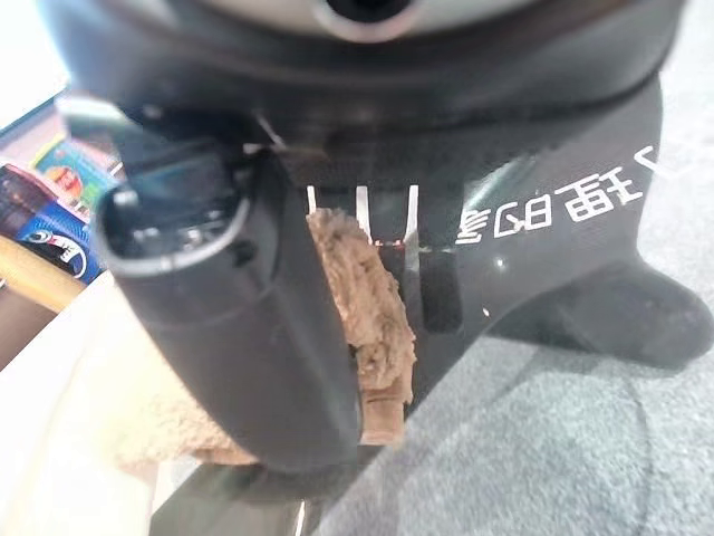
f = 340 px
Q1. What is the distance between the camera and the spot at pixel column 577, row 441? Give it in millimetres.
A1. around 378 millimetres

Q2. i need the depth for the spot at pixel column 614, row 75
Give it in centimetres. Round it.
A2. around 5 centimetres

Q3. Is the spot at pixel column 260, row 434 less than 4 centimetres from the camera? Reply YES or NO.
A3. NO

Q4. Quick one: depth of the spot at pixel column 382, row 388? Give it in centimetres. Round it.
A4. around 10 centimetres

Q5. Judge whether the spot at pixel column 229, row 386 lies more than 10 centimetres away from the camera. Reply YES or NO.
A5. NO

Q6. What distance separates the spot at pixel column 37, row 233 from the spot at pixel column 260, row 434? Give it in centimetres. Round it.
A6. around 40 centimetres

